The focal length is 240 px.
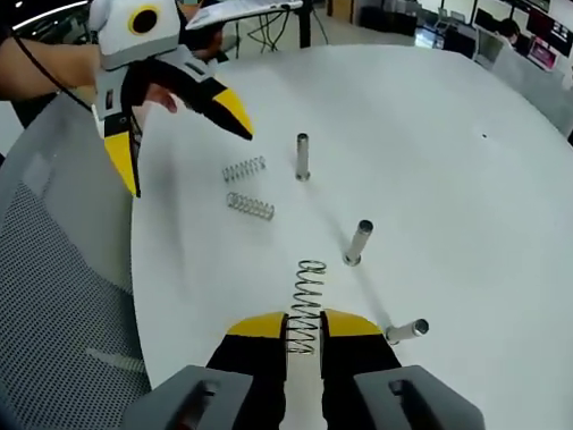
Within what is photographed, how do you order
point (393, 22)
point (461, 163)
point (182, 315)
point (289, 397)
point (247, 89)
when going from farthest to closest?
point (393, 22)
point (247, 89)
point (461, 163)
point (182, 315)
point (289, 397)

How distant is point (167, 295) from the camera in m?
0.199

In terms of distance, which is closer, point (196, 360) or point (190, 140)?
point (196, 360)

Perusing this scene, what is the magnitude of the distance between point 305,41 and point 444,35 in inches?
182.47

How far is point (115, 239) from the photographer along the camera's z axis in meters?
0.241

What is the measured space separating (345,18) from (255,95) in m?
5.197

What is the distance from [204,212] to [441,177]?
29.7 cm

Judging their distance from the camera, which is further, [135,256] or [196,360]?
[135,256]

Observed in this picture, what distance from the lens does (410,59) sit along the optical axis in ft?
1.762

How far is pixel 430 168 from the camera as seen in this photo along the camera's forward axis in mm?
276

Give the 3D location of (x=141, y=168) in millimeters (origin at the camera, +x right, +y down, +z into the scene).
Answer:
(-214, -67, 303)

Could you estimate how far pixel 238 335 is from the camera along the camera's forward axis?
3.31 inches

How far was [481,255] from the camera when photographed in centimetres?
20.1

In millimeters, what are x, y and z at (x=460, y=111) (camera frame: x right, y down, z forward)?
(360, -213, 370)

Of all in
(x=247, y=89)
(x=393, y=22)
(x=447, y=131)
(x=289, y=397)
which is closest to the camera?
(x=289, y=397)

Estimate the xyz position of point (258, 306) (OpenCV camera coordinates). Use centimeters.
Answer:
(-2.4, 7.8, 19.3)

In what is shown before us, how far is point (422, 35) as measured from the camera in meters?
3.161

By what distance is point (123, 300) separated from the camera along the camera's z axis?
0.680ft

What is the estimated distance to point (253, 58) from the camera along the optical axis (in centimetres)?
52.3

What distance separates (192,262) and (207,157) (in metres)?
0.150

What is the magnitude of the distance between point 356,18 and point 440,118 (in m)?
4.967

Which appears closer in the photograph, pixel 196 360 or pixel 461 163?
pixel 196 360

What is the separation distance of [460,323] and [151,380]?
0.288 metres
